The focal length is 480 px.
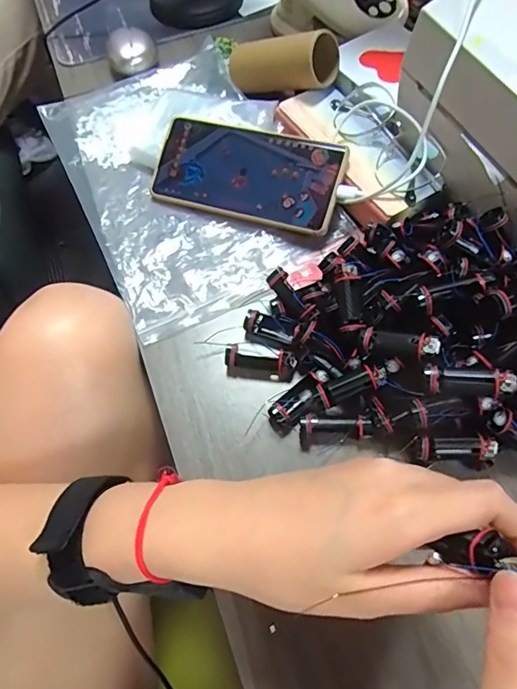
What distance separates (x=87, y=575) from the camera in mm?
234

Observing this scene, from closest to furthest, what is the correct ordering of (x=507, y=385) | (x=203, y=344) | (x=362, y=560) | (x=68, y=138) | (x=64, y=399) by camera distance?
(x=362, y=560) < (x=507, y=385) < (x=64, y=399) < (x=203, y=344) < (x=68, y=138)

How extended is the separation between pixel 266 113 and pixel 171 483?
13.13 inches

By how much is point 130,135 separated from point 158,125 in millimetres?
38

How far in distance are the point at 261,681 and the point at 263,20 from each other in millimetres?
629

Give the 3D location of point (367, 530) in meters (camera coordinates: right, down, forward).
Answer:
(0.043, 0.074, 0.191)

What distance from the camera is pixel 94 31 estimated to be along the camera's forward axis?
0.546 m

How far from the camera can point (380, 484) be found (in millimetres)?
200

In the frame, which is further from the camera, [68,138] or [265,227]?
[68,138]

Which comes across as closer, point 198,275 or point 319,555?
point 319,555

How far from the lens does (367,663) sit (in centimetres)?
27.1

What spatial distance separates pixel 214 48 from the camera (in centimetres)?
50.3

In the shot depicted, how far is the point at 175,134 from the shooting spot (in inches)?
16.82

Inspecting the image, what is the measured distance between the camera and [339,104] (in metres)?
0.422

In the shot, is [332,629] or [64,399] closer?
[332,629]

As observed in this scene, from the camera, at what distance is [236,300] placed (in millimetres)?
378

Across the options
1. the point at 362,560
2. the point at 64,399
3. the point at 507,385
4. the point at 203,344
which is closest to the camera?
the point at 362,560

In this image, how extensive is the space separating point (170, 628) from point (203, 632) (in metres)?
0.032

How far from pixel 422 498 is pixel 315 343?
0.518 ft

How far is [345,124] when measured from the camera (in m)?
0.400

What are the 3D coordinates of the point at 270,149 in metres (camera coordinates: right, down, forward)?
(0.010, -0.161, 0.397)

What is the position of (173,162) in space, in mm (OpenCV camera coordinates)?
(-75, -160, 422)

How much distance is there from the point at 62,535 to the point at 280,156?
1.044 ft
